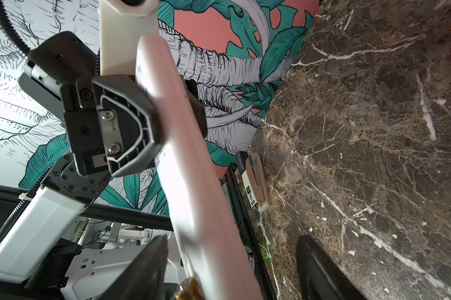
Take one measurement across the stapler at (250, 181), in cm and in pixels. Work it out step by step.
True span ≈ 5.4 cm
Edges: (243, 183), (264, 178)
Apparent span = √((264 - 243)² + (183 - 178)²) = 22 px
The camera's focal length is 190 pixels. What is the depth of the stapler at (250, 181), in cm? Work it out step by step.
Distance from the camera = focal length × true span / apparent span = 190 × 5.4 / 22 = 46.6 cm
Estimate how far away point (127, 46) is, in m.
0.146
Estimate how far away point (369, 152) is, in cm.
26.6
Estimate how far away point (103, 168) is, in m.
0.151
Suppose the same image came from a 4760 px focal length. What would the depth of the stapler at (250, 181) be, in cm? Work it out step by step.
Distance from the camera = focal length × true span / apparent span = 4760 × 5.4 / 22 = 1168.4 cm
